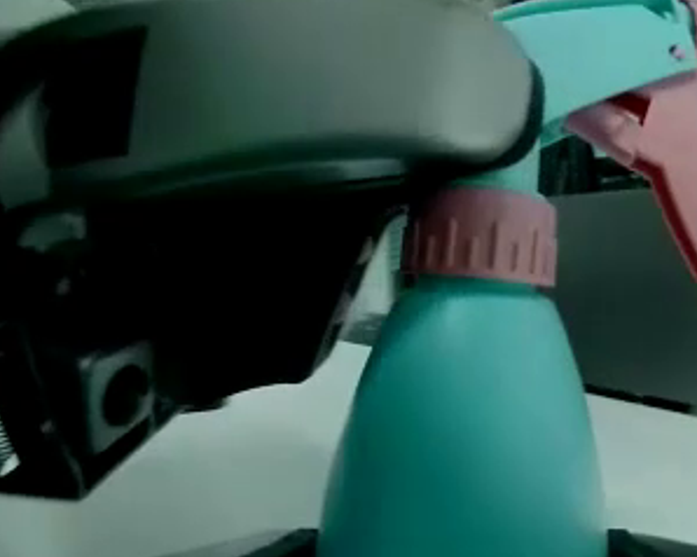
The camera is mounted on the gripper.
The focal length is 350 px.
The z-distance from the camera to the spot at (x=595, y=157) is 92 centimetres.
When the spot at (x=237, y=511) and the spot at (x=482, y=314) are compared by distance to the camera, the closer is the spot at (x=482, y=314).
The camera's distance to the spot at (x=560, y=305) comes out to 38 centimetres.
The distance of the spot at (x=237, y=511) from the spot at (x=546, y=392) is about 21 centimetres.
